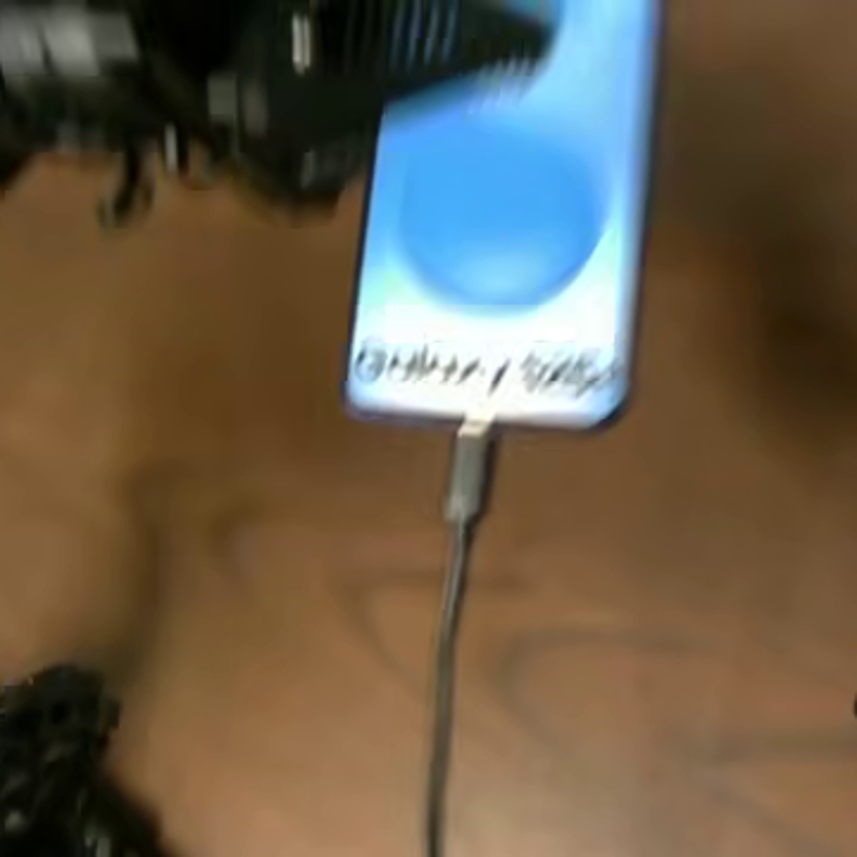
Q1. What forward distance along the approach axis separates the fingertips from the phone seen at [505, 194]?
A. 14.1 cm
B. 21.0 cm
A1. A. 14.1 cm

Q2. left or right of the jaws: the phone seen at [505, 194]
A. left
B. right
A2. B. right

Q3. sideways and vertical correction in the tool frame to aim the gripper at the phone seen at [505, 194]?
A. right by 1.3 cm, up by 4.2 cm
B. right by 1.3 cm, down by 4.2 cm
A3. A. right by 1.3 cm, up by 4.2 cm

